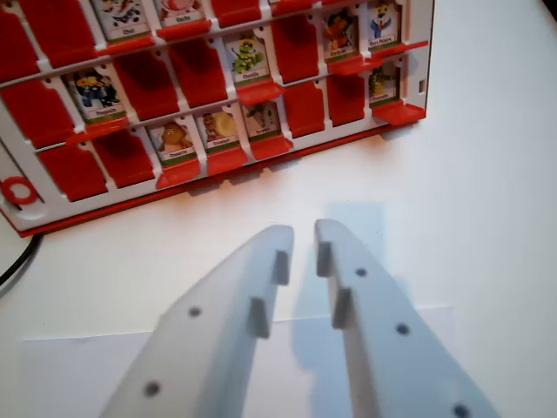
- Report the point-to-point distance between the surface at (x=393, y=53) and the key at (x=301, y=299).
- Not in view
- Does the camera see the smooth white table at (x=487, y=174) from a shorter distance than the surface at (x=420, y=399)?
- No
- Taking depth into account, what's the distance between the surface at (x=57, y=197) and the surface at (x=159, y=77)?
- 105 mm
